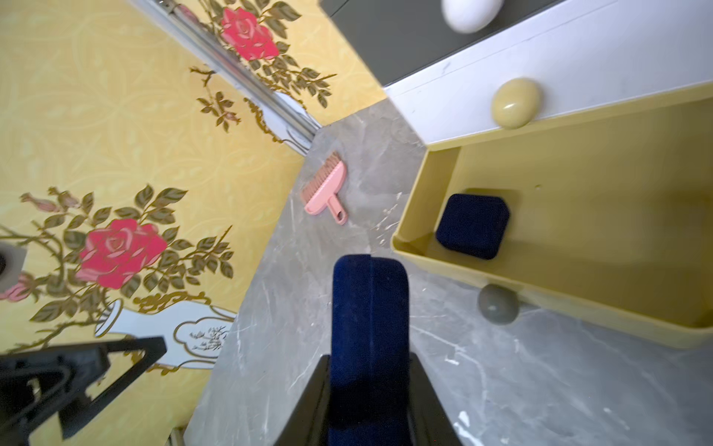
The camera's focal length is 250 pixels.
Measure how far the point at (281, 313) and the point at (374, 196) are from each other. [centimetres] 25.0 cm
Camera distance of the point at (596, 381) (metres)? 0.162 m
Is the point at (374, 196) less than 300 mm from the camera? No
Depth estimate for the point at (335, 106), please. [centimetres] 62.9 cm
